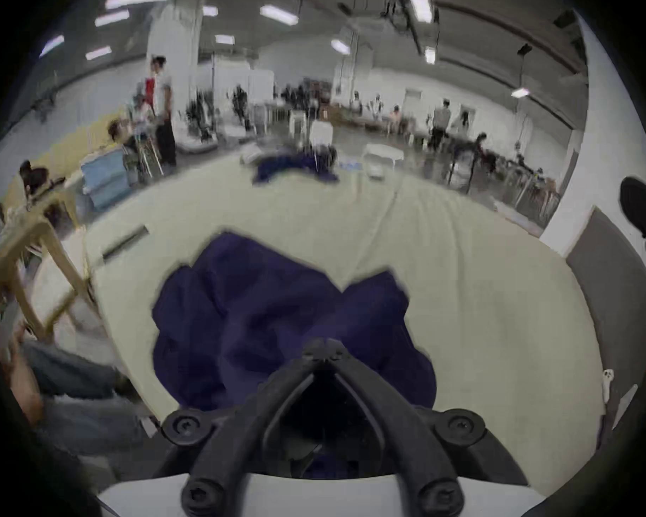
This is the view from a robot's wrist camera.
### For my depth test, please say which of the point at <375, 173> and the point at <483, 376> is the farther object.
The point at <375, 173>, by depth.

### How much extra distance from the camera does the point at <453, 187> have compared with the point at <423, 294>? In cm, please.
Around 214.8 cm deeper.

### In this photo, does the point at <208, 107> lie less than 100 cm from the point the shot was taken from?
no

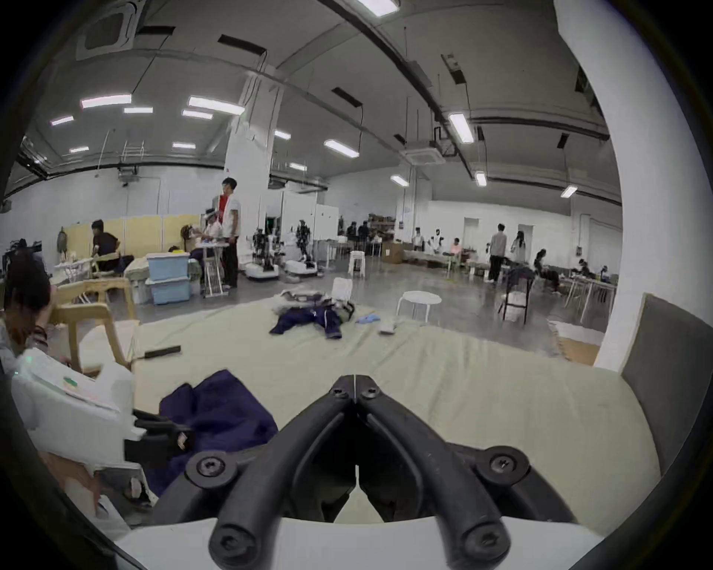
### For my depth test, please say which of the point at <469, 400> and the point at <519, 259> is the farther object.
The point at <519, 259>, by depth.

### How much extra distance from the camera does the point at <470, 360> have compared with the point at <188, 407>? In cm, please.
Around 37.5 cm deeper.

### In this photo, does the point at <504, 325> lie less than 100 cm from the point the shot was taken from?
no

